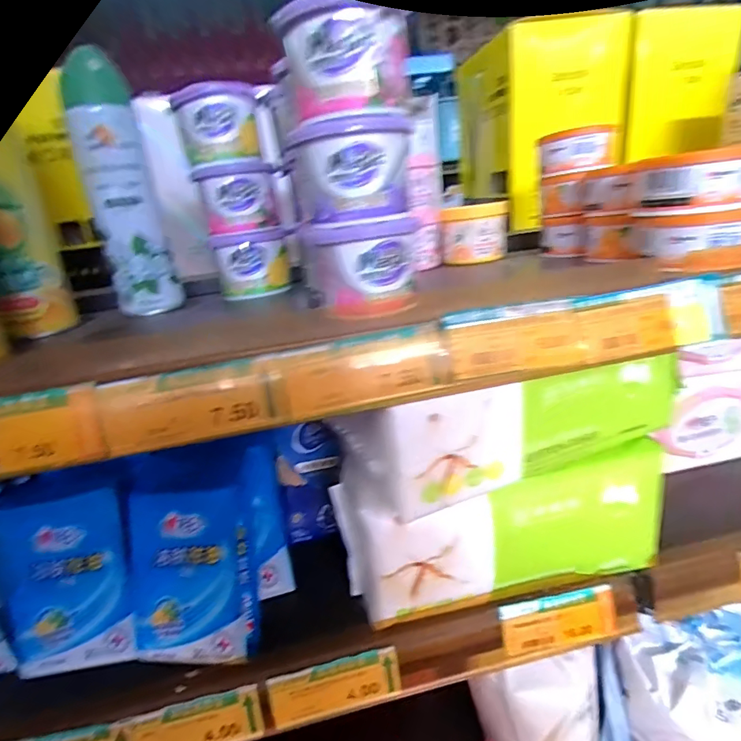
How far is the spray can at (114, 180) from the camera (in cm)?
37.4
